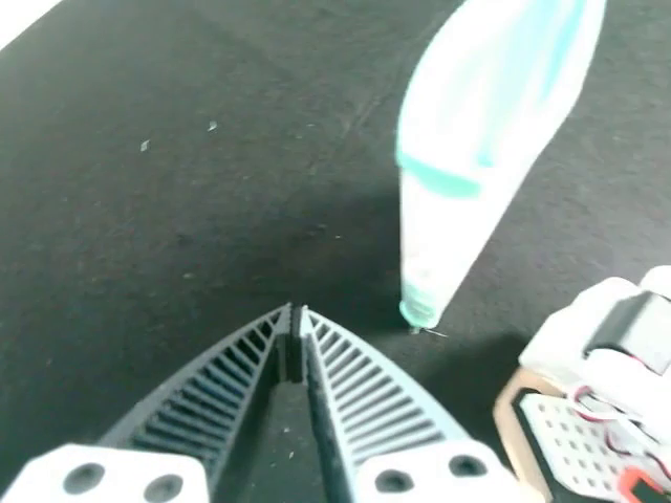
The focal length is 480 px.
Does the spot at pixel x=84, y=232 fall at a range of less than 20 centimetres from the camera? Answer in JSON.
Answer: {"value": false}
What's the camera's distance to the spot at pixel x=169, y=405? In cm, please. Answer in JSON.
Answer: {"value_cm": 9.3}
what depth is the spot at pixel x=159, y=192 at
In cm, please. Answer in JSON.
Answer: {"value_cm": 35.9}
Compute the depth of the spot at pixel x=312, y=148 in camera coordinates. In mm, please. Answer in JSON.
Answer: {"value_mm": 366}
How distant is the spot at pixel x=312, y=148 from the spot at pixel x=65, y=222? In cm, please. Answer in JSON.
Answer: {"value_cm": 19.2}
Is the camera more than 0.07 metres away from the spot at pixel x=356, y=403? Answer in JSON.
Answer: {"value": true}
